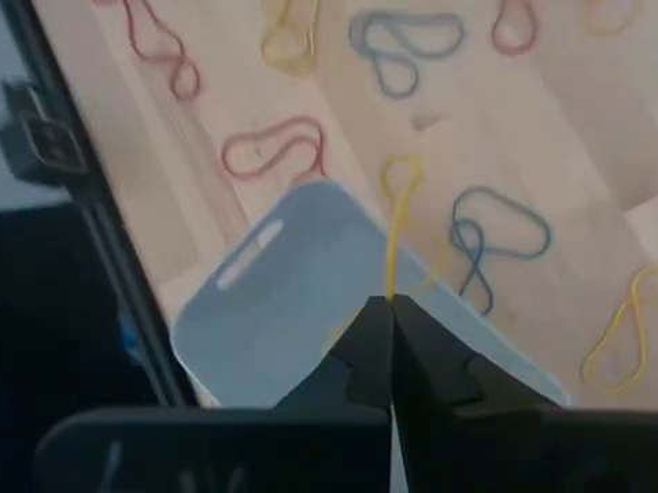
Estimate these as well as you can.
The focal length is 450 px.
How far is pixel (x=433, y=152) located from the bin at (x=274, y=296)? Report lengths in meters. 0.16 meters
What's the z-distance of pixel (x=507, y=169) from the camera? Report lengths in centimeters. 30 centimeters
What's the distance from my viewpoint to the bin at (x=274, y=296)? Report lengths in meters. 0.33 meters
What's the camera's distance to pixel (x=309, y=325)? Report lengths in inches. 13 inches
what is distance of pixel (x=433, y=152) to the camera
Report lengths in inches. 12 inches
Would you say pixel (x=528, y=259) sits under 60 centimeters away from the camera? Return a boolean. True
